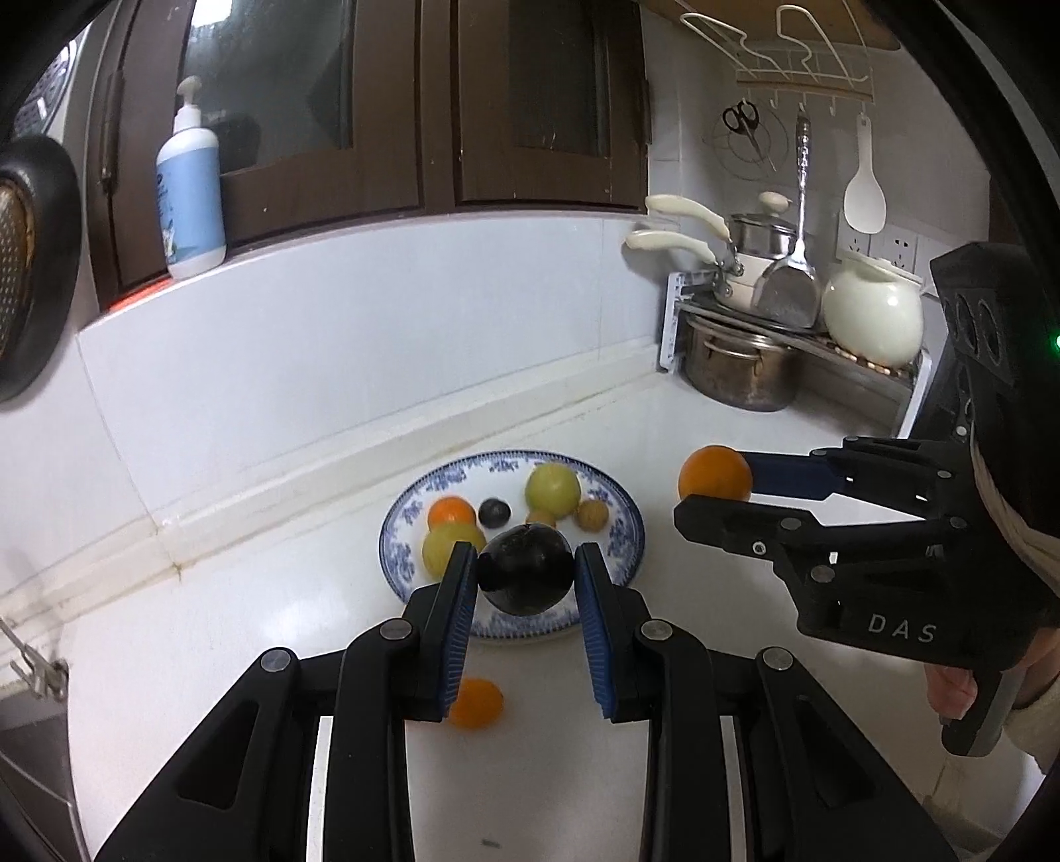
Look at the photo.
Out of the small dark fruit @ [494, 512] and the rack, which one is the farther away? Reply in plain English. That would be the rack.
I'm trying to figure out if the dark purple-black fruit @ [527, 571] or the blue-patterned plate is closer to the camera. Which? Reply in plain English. The dark purple-black fruit, by the look of it.
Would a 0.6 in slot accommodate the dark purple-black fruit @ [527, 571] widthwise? No
